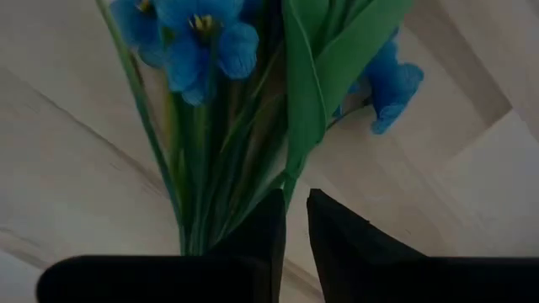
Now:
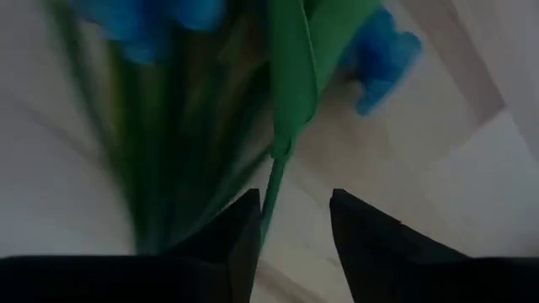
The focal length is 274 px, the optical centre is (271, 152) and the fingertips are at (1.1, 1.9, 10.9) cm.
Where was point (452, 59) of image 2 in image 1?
[458, 72]
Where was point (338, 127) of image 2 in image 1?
[356, 144]
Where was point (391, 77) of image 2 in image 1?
[401, 101]
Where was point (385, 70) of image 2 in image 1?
[394, 96]
